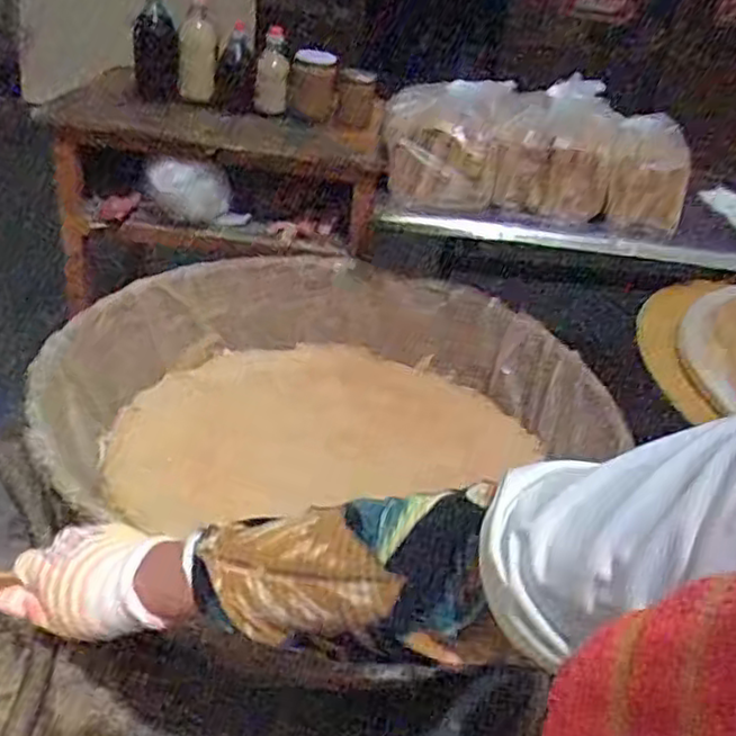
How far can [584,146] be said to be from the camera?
3.787 feet

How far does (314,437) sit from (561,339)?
397mm

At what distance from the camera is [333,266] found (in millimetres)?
1295

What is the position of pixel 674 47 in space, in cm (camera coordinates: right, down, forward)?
(46.0, -48.0, 116.1)

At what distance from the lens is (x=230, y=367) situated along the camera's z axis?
1.228 meters

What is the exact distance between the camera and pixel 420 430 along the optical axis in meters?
1.153

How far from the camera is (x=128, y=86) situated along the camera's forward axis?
1.228 meters

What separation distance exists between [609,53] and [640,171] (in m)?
0.286

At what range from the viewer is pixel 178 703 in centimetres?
108.9

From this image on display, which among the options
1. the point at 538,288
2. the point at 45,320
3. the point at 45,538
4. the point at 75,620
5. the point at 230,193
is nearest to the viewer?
the point at 75,620

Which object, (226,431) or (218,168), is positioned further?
(218,168)

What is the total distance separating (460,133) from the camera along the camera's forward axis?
1154 mm

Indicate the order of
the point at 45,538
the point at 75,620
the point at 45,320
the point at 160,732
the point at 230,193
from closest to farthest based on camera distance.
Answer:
the point at 75,620, the point at 45,538, the point at 160,732, the point at 230,193, the point at 45,320

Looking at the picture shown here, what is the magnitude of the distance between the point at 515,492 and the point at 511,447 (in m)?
0.728

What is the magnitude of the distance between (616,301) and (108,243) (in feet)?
2.946

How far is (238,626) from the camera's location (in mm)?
482

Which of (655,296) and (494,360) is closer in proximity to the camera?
(655,296)

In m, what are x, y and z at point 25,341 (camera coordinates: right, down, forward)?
(-0.731, -0.056, 1.651)

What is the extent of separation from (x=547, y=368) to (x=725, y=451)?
832 millimetres

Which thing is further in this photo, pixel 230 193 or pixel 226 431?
pixel 230 193

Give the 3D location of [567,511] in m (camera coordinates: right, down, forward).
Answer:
(0.095, 0.068, 0.367)

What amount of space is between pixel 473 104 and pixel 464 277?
0.260 metres

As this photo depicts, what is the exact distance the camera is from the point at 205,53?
1.401 metres
